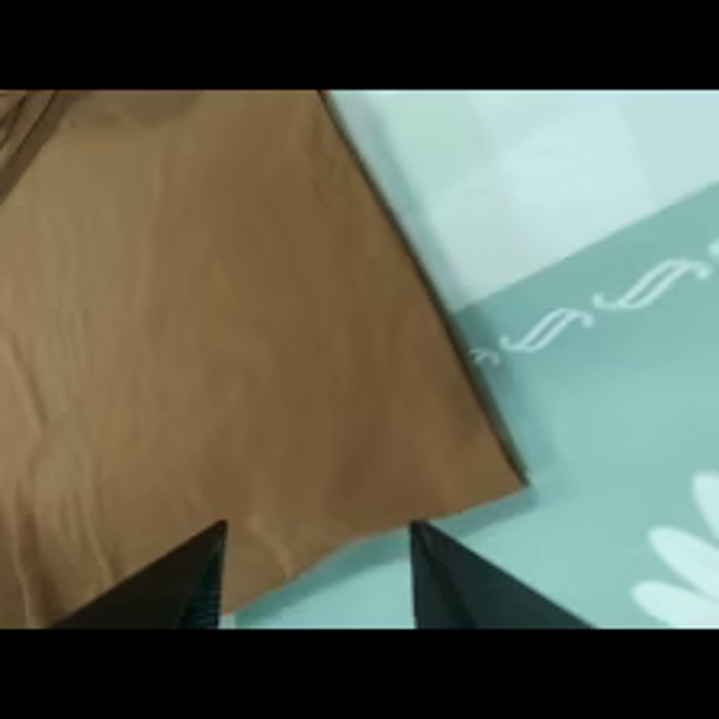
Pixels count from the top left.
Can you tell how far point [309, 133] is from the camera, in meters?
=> 0.296 m
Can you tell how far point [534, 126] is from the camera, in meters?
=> 0.234 m
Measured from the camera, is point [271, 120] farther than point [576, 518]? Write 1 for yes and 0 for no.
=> 1
